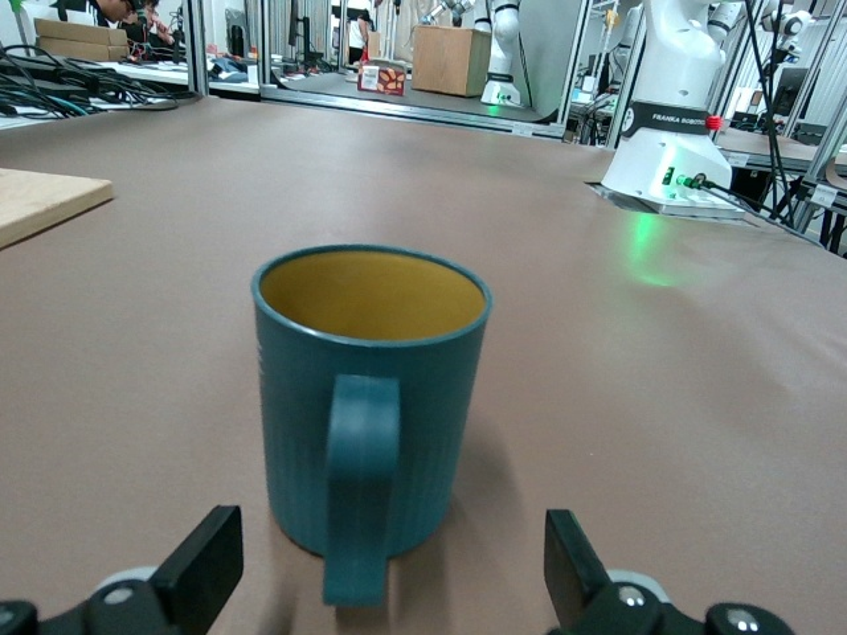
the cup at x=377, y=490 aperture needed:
67 mm.
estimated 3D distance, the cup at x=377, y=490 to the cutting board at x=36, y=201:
461 mm.
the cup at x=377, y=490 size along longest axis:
113 mm.
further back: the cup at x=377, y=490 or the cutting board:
The cutting board.
